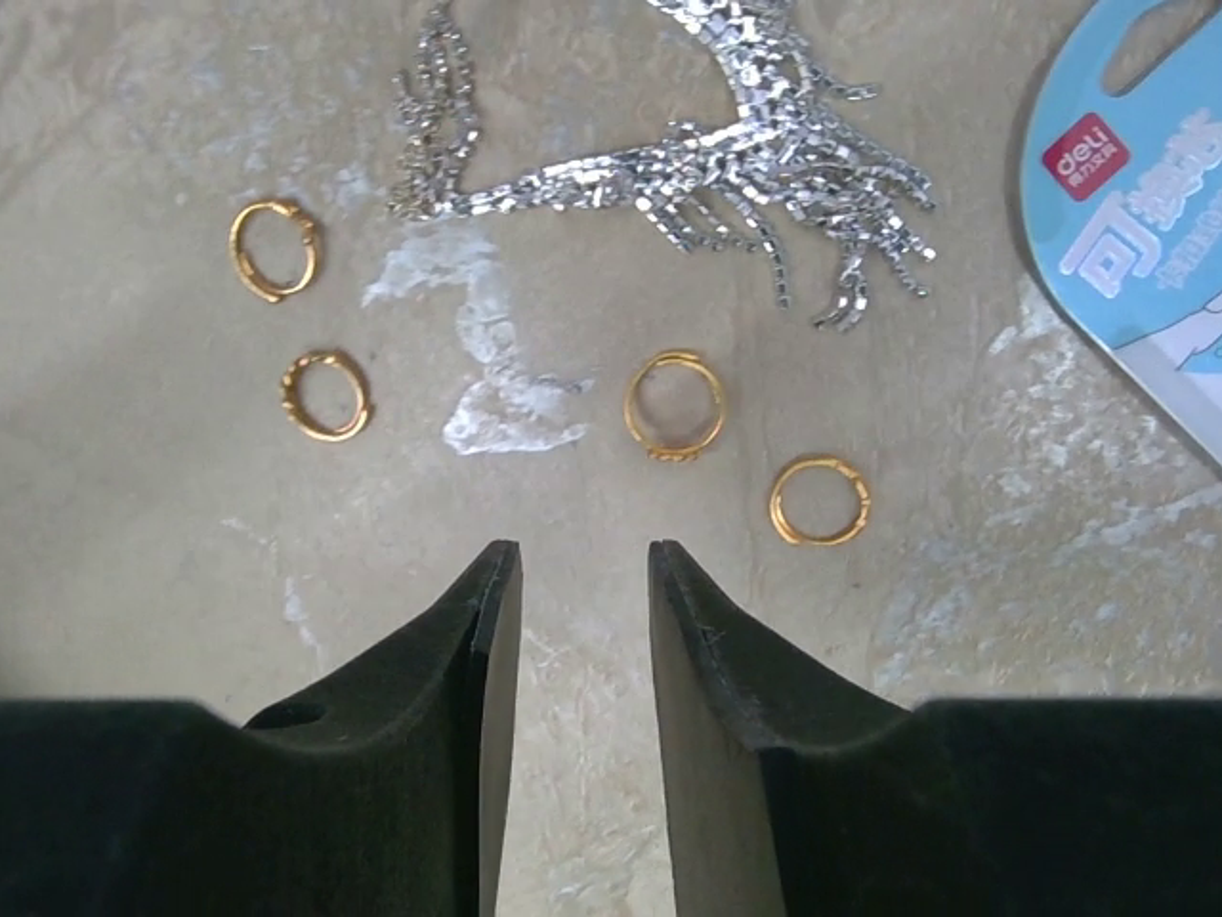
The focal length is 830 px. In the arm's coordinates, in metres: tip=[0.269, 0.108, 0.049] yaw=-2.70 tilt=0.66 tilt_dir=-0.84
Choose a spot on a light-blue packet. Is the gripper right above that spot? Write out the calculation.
Light-blue packet: pixel (1203, 180)
Going straight down, the gripper lands at: (624, 491)
Gap right in the picture ≈ 0.106 m
Gap up in the picture ≈ 0.066 m
Picture right, in the arm's axes = (cos(yaw), sin(yaw)) = (cos(-2.70), sin(-2.70)) = (-0.904, -0.427)
Picture up, in the arm's axes = (-sin(yaw), cos(yaw)) = (0.427, -0.904)
Move = gap right × picture right + gap up × picture up = 0.106 × (-0.904, -0.427) + 0.066 × (0.427, -0.904) = (-0.068, -0.105) m
Target = tip + move = (0.269, 0.108) + (-0.068, -0.105) = (0.201, 0.003) m
Length of the move = √((-0.068)² + (-0.105)²) = 0.125 m
Lined up (within 0.02 m)? 0.125 ≥ 0.02, so no
